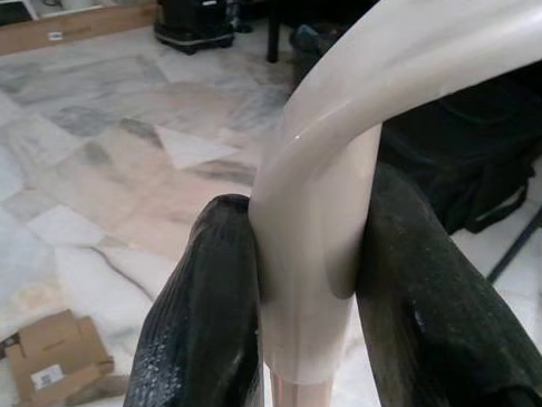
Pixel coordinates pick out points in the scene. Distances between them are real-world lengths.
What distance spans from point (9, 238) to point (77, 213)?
0.529ft

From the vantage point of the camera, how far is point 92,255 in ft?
3.262

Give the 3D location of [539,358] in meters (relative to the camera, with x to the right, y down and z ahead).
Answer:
(0.045, 0.026, 0.076)

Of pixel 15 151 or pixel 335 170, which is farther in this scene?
pixel 15 151

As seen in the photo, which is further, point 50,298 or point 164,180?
point 164,180

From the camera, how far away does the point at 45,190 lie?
3.760ft

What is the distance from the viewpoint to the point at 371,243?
0.075 meters

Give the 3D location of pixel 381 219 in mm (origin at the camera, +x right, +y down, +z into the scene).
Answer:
(18, 3, 75)

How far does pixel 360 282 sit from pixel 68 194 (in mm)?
1192

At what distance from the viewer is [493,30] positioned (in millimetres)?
75

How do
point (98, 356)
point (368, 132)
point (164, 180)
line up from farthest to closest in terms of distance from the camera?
point (164, 180)
point (98, 356)
point (368, 132)

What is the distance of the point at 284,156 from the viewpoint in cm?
6.7

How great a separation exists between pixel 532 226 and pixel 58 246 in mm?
1044

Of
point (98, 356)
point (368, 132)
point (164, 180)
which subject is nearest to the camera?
point (368, 132)

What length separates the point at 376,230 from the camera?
74 mm

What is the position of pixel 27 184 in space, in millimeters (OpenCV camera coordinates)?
(-647, -50, 1159)

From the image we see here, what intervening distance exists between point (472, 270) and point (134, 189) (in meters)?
1.177

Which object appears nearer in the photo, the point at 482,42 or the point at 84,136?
the point at 482,42

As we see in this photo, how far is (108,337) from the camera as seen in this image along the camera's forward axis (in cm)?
85.1

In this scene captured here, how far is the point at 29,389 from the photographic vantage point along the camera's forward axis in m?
0.752

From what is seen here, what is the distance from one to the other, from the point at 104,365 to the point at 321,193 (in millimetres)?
809

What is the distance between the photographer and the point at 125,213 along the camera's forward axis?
1106 millimetres
